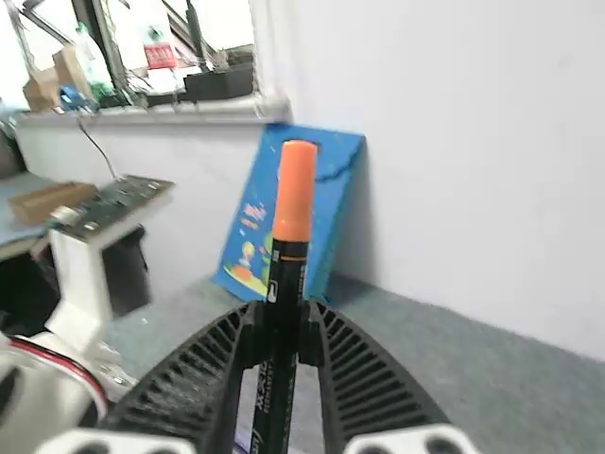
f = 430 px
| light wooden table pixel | Light wooden table not visible |
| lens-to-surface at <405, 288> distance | 57.5 cm |
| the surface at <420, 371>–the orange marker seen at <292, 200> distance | 38.3 cm |
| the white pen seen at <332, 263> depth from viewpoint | No white pen in view |
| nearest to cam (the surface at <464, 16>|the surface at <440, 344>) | The surface at <464, 16> |
